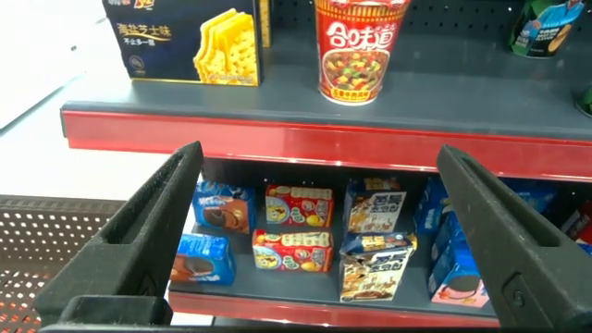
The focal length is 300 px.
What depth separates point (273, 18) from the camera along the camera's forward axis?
483 millimetres

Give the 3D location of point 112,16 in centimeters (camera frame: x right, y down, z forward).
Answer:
(-18.9, -15.9, 30.9)

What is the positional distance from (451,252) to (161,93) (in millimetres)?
513

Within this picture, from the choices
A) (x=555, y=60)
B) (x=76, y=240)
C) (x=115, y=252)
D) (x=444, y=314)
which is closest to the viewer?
(x=115, y=252)

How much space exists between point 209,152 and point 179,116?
1.89 inches

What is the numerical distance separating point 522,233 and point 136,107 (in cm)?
33.3

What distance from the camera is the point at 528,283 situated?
75 millimetres

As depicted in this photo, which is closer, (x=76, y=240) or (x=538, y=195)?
(x=76, y=240)

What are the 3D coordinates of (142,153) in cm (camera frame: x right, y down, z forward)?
(-16.1, -1.8, 31.7)

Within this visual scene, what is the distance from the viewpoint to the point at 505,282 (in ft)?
0.275

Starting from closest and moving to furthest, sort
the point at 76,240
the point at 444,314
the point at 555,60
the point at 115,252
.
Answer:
1. the point at 115,252
2. the point at 76,240
3. the point at 555,60
4. the point at 444,314

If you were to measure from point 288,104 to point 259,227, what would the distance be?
435 mm

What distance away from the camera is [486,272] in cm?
9.3

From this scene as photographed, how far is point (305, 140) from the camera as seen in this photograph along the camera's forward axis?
304 mm

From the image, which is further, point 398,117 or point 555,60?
point 555,60

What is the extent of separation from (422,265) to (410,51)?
0.436 metres

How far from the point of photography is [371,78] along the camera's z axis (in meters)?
0.304

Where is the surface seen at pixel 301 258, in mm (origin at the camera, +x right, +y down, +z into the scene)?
(11, 172, 588)

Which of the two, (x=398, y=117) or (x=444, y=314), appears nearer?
(x=398, y=117)

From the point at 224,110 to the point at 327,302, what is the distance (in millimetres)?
434

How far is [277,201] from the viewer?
0.665 m

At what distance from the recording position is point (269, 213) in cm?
68.9

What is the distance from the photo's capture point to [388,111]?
0.320 metres
